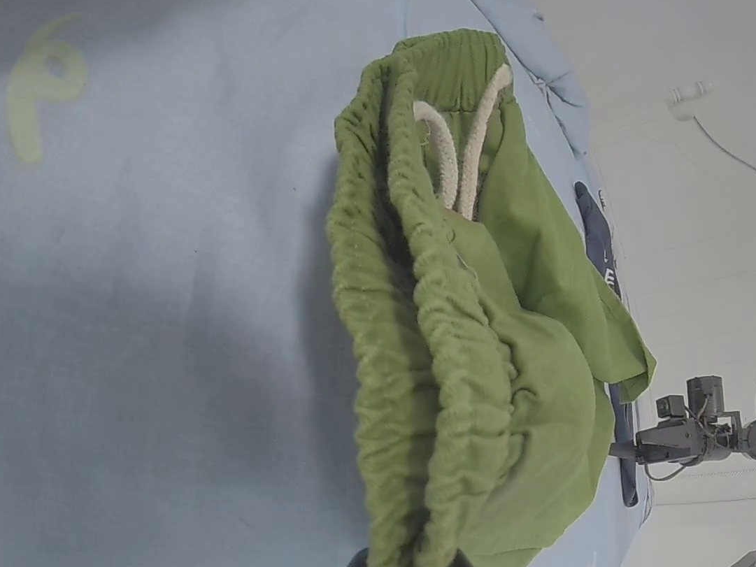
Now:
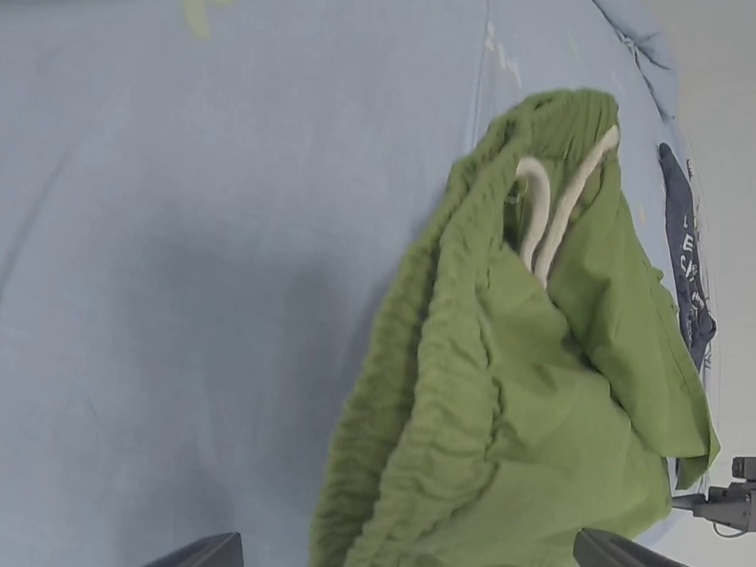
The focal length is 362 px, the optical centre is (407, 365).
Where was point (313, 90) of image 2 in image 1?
[191, 212]
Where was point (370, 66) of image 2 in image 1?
[267, 162]
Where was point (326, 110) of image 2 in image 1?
[209, 240]
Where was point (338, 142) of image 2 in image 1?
[228, 283]
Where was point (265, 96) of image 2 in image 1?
[123, 235]
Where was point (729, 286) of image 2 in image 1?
[650, 308]
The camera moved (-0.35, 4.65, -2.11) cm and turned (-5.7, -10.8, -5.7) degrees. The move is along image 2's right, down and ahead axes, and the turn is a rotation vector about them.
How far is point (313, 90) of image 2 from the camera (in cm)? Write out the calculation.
Match in image 1: (191, 212)
Lens distortion: too large to triangulate
Depth by eye ≈ 11.5 cm
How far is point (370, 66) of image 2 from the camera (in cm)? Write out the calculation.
Match in image 1: (267, 162)
Lens distortion: too large to triangulate
Depth by eye ≈ 13.1 cm
